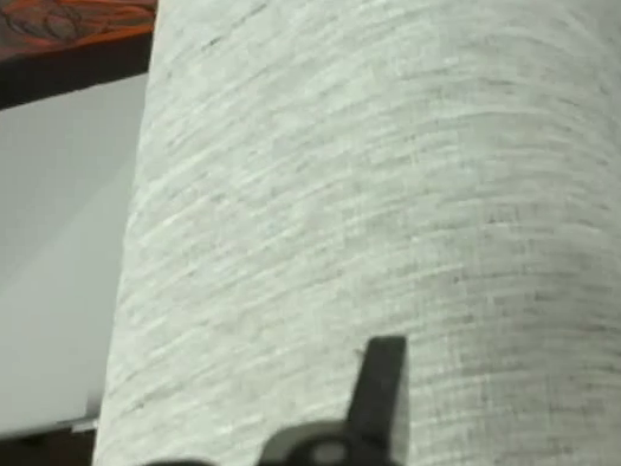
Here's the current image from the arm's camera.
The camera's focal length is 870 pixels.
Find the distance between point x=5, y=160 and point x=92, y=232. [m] 0.42
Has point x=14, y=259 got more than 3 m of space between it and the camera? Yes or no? No.
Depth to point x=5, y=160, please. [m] 2.41
